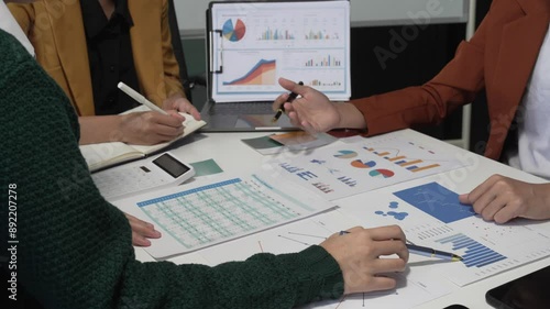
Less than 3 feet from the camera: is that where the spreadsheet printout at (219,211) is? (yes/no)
no
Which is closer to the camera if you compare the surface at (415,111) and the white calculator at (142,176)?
the white calculator at (142,176)
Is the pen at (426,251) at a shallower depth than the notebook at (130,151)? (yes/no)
yes
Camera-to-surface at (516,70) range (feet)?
4.9 feet
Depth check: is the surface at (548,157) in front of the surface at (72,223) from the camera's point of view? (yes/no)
no
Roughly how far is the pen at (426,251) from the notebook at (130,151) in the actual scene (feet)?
1.7 feet
